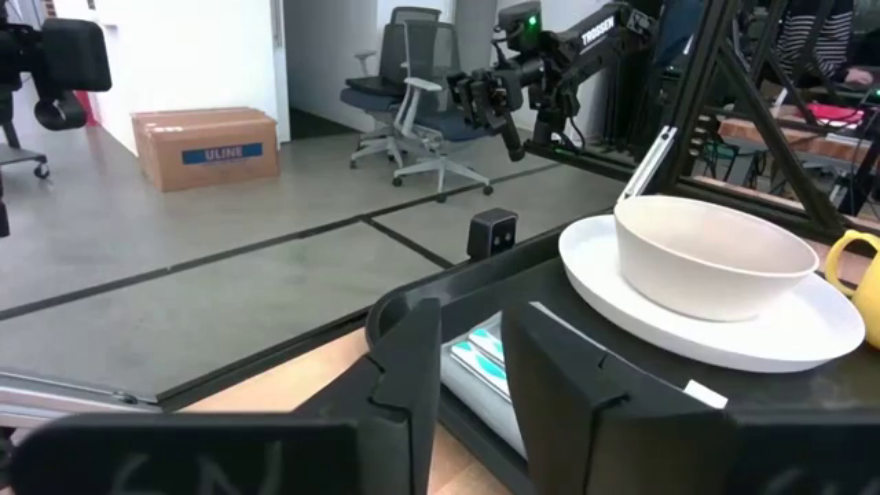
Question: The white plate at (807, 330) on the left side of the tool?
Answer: no

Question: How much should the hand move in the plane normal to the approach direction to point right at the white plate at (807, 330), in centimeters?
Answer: right: 29.6 centimeters, down: 13.7 centimeters

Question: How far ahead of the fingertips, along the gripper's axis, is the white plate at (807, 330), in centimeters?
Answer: 22.6 centimeters

